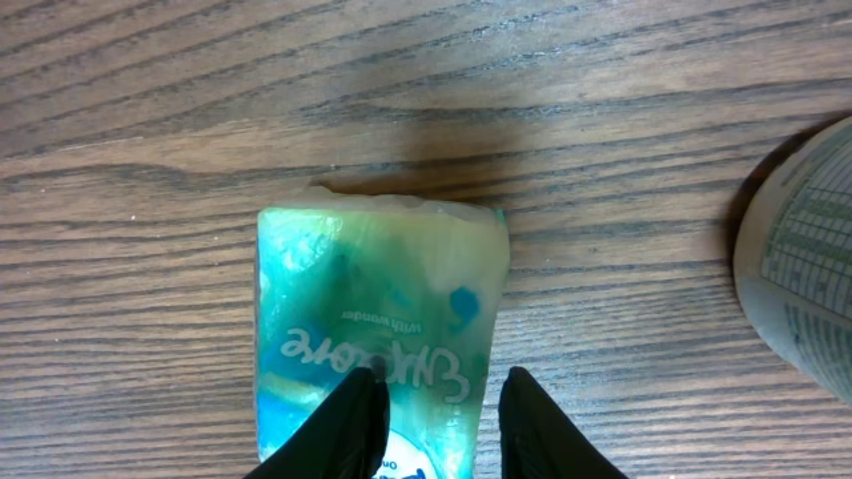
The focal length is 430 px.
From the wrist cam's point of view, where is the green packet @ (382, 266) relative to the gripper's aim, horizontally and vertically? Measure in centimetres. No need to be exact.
left: 1, up: 3
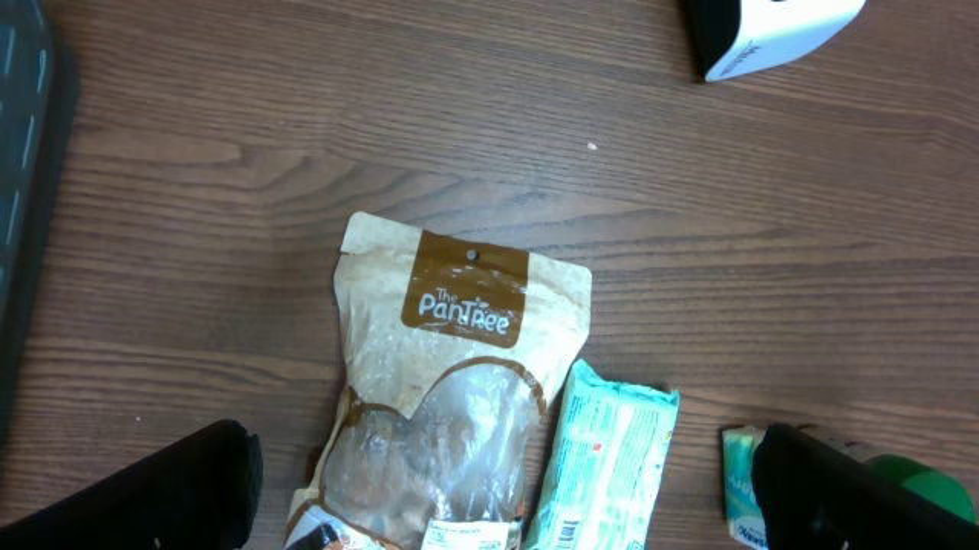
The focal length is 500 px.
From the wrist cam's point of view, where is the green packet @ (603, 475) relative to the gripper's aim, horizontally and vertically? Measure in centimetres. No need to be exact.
right: 7, down: 18
